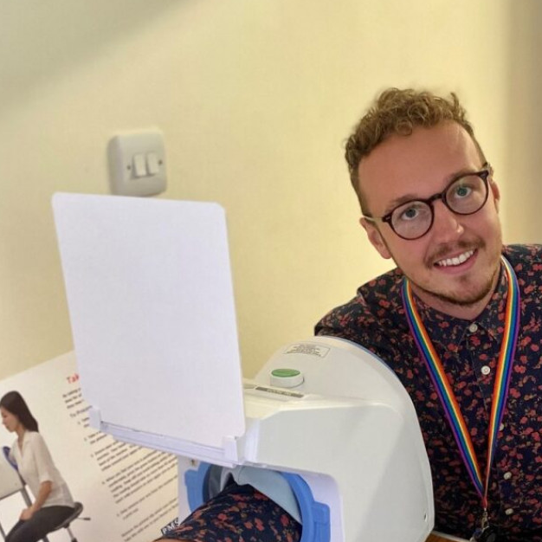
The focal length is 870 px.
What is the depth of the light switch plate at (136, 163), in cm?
130.4
